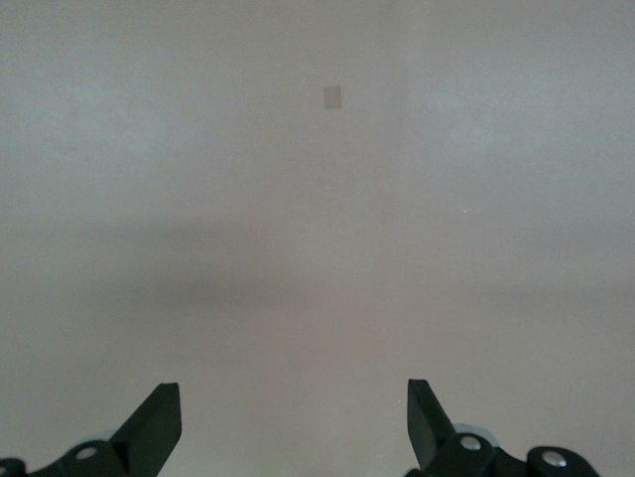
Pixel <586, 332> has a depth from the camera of 58.0 cm.
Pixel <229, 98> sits 52.8 cm from the camera.
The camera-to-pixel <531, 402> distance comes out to 60.7 cm.
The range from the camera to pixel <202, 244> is 57.2 cm.
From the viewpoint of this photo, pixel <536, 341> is 58.5 cm away.
